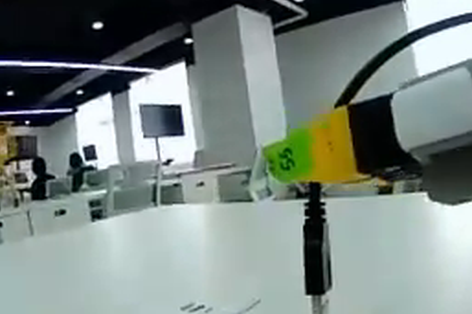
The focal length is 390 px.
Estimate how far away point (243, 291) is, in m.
0.29
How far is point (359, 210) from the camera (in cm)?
56.6
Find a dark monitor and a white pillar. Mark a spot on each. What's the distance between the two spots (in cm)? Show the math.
Dark monitor: pixel (160, 116), depth ≈ 397.8 cm
White pillar: pixel (237, 74), depth ≈ 413.1 cm
Difference across the image ≈ 93.8 cm
Depth difference = 413.1 - 397.8 = 15.3 cm
Total distance = sqrt(difference across the image^2 + depth difference^2) = sqrt(93.8^2 + 15.3^2) = 95.0 cm
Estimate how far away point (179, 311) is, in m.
0.26
